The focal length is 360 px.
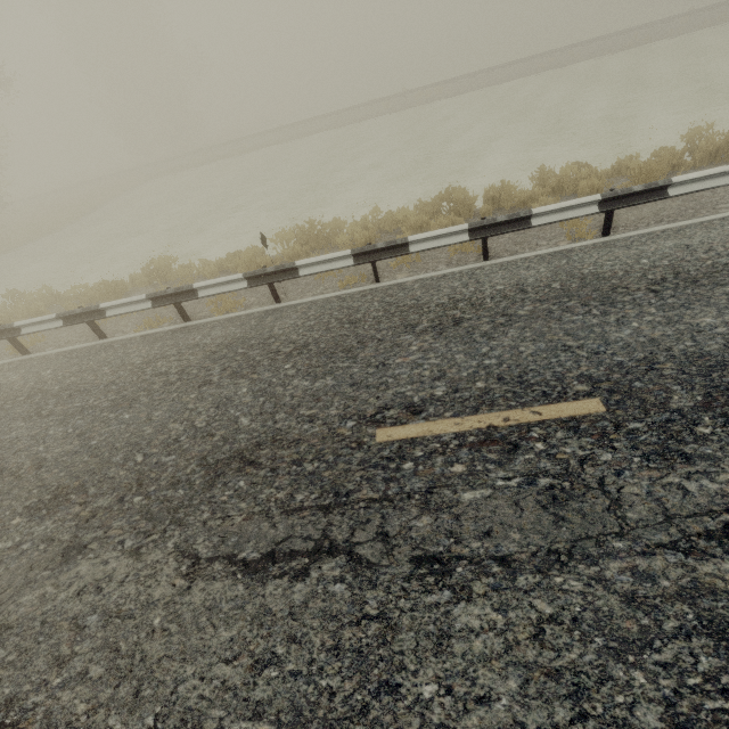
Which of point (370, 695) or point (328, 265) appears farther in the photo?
point (328, 265)

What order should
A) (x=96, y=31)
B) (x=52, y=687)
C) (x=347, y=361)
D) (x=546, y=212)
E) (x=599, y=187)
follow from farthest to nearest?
(x=96, y=31)
(x=599, y=187)
(x=546, y=212)
(x=347, y=361)
(x=52, y=687)

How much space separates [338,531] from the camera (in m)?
3.16

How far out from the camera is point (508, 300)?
208 inches

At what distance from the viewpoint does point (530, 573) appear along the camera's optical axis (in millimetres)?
2604

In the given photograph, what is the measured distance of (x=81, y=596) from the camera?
3.26m

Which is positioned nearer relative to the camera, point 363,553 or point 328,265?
point 363,553

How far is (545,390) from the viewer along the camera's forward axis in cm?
381

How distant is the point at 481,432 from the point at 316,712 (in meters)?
2.48

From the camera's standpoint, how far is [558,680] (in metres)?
2.18

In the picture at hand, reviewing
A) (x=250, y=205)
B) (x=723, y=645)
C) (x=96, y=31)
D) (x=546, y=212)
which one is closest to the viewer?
(x=723, y=645)

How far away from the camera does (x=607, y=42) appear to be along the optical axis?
27.3 metres

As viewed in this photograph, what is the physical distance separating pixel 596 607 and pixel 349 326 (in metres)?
4.37

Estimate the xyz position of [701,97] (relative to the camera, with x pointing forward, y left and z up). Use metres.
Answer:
(14.11, -13.03, 10.34)

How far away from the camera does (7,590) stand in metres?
3.47

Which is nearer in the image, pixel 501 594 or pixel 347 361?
pixel 501 594

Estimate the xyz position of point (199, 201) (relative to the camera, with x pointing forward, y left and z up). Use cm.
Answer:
(2123, 959, 952)

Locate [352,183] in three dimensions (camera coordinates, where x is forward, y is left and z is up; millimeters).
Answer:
(16172, 531, 8010)

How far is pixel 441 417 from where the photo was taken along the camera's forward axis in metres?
3.85
